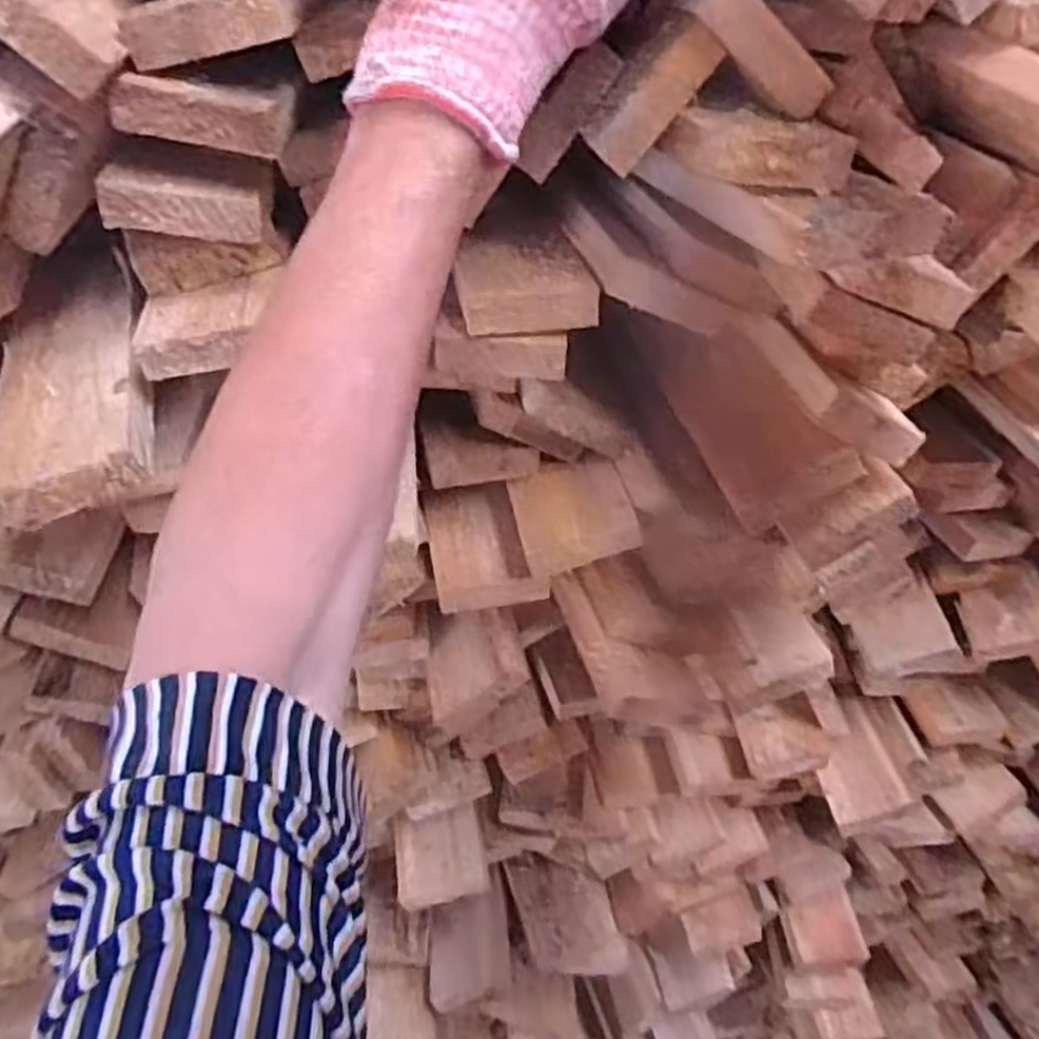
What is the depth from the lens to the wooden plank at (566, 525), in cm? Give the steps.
Edges: (517, 532), (629, 495)
Real size across the line of sight ≈ 6.5 cm
Size in pixels = √((629 - 517)² + (532 - 495)²) = 118 px
Focal length ≈ 820 px
Distance = focal length · real size / size in pixels = 820 · 6.5 / 118 = 45.2 cm
